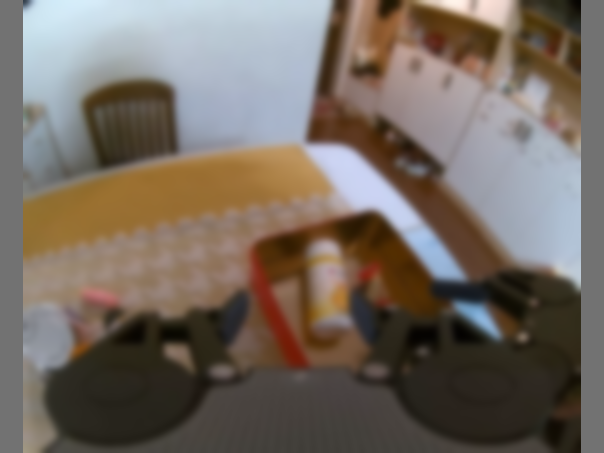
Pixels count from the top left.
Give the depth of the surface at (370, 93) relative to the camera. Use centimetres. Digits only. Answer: 235.6
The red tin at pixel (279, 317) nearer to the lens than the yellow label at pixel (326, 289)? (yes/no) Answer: Yes.
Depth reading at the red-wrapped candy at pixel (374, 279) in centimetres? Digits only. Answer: 30.9
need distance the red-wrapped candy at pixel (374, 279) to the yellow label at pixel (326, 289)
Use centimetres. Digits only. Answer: 7.5
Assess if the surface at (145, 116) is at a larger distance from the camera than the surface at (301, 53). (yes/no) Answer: No.
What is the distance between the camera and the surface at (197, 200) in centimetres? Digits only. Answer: 39.0
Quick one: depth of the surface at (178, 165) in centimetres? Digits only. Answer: 44.1
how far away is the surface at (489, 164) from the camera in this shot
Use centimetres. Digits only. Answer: 144.2
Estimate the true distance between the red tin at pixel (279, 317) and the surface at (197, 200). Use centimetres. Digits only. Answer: 25.0
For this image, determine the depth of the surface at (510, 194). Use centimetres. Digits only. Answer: 134.2
